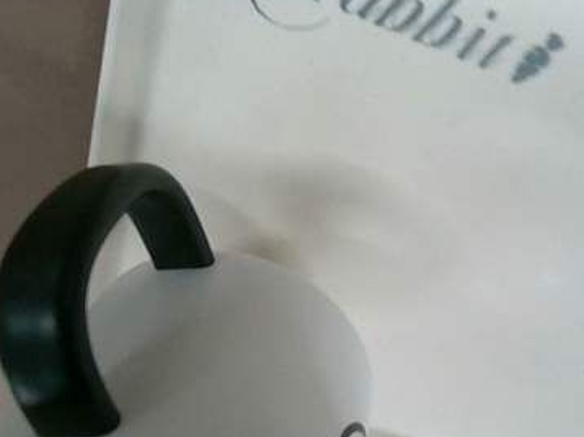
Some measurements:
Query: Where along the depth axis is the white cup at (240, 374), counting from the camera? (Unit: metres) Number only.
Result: 0.128
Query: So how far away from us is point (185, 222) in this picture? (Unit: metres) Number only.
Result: 0.155
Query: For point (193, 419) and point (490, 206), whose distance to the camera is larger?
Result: point (490, 206)
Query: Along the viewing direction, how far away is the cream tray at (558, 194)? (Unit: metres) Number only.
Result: 0.191
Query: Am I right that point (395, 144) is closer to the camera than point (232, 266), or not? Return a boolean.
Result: False
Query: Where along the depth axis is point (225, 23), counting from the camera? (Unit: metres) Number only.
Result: 0.182
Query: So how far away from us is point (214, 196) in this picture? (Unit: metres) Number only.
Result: 0.207
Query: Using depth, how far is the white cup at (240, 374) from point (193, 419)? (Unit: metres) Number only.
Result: 0.016
